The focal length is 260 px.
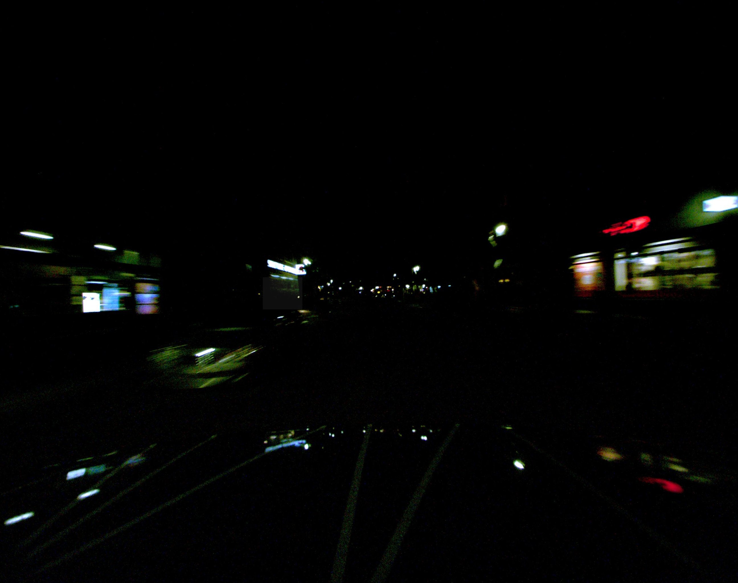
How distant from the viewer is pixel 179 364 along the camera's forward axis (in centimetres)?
401

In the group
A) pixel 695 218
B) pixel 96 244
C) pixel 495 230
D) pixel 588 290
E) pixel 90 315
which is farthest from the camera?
pixel 495 230

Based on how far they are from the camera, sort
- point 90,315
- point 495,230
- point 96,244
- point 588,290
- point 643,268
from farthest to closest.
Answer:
point 495,230, point 588,290, point 643,268, point 90,315, point 96,244

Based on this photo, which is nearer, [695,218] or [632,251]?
[632,251]

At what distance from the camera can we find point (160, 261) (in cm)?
910

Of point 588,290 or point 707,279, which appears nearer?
point 707,279

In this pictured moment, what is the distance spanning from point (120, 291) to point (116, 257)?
216 centimetres

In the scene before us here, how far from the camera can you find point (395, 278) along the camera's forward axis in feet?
142

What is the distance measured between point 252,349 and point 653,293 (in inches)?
634

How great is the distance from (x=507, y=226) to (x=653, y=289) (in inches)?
411

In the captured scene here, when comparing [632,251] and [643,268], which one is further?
[643,268]

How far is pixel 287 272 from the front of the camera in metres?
22.8

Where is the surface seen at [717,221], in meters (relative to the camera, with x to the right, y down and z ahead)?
(12.26, -2.57, 9.17)

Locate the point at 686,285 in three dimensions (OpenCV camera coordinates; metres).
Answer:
(13.14, -0.35, 10.76)

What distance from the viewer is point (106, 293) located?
23.8 ft

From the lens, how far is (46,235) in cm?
572

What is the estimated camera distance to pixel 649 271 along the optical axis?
11959 millimetres

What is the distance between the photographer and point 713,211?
28.7 ft

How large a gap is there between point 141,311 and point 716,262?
19.8 m

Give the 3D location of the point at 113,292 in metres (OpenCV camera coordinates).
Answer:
(-7.40, -0.05, 7.47)

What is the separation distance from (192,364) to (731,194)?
16.4 meters

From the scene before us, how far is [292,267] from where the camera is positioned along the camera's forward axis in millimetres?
24246

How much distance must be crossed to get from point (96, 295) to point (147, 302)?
4.37 ft
